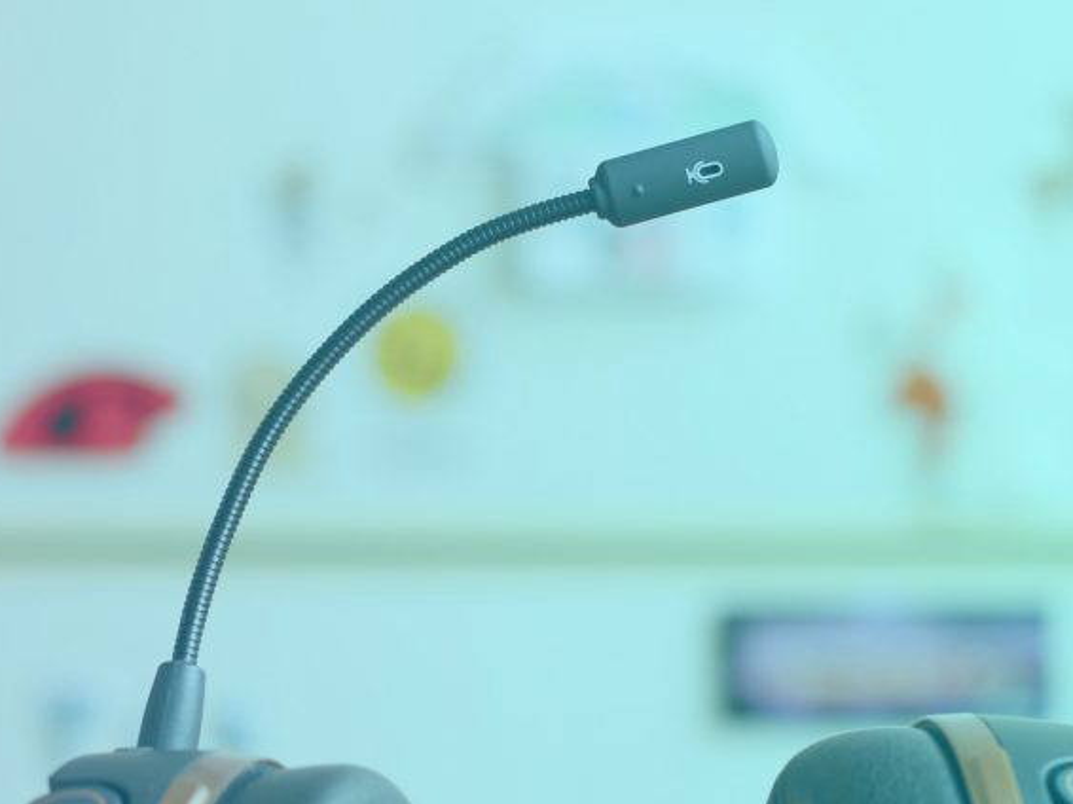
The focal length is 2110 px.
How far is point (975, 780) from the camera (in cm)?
32.1
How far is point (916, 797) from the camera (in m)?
0.320
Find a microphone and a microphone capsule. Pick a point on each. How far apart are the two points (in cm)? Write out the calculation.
Microphone: at (603, 198), depth ≈ 36.3 cm
Microphone capsule: at (685, 173), depth ≈ 36.0 cm
Gap in the image plane ≈ 1.4 cm
Depth gap = 36.3 - 36.0 = 0.3 cm
Distance = √(gap in the image plane² + depth gap²) = √(1.4² + 0.3²) = 1.4 cm
